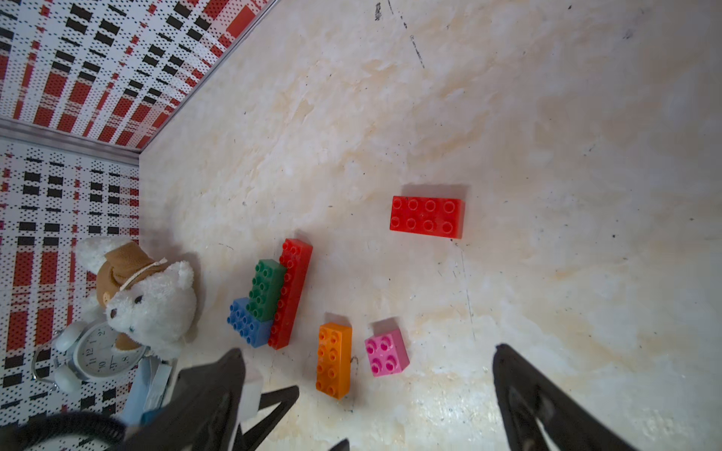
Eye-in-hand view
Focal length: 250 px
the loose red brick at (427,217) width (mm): 31
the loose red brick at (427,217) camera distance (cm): 23
